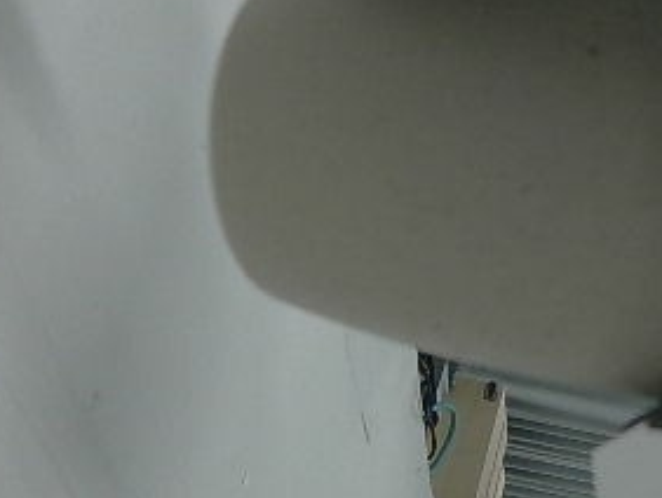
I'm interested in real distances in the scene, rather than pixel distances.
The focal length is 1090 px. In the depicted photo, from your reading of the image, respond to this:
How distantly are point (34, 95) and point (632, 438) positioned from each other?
0.269 m

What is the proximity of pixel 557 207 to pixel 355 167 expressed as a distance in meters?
0.027

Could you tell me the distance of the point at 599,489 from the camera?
0.122m

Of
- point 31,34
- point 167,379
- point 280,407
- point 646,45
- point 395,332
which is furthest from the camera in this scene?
point 280,407

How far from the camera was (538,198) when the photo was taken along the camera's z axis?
0.364 feet

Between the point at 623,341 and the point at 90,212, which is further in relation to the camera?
the point at 90,212

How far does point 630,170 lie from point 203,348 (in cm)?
42.1

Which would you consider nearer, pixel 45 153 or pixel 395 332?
pixel 395 332

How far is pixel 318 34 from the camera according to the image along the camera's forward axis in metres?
0.132

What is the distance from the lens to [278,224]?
0.453 ft

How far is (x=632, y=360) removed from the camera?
0.359 ft

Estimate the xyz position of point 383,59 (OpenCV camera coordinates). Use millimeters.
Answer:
(6, -22, 124)

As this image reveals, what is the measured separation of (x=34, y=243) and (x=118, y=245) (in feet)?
0.175

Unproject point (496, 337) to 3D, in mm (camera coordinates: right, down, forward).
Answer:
(18, 10, 120)

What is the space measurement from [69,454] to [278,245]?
302 mm

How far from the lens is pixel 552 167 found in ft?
0.359

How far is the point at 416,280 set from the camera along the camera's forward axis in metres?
0.125

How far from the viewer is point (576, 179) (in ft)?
0.354

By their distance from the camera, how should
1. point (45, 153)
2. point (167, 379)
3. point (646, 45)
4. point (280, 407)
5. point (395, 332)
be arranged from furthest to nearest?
point (280, 407), point (167, 379), point (45, 153), point (395, 332), point (646, 45)

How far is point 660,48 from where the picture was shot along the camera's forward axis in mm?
102

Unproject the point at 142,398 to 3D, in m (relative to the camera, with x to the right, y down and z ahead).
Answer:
(-0.075, 0.060, 0.464)

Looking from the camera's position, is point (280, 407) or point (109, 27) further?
point (280, 407)
